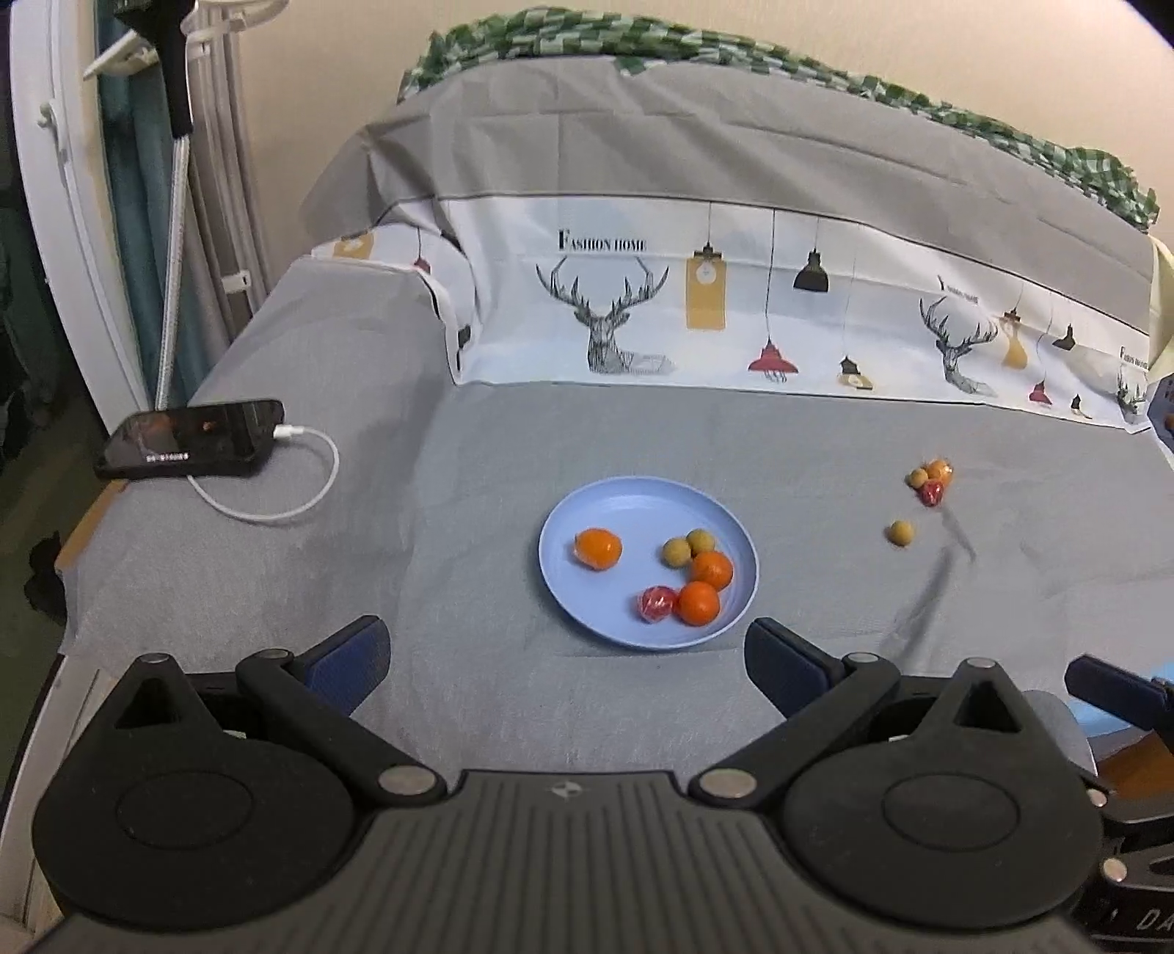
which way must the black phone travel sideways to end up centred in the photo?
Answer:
Right
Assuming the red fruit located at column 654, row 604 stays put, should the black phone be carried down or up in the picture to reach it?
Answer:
Down
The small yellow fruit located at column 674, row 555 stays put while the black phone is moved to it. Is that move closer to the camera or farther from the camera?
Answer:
Farther
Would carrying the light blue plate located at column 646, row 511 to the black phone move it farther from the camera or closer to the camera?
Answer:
Closer
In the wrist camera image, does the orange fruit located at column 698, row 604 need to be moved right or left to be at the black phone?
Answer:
Left
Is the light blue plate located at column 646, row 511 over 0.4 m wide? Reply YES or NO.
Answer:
NO
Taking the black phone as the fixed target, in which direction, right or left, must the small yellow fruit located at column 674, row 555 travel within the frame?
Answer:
Left
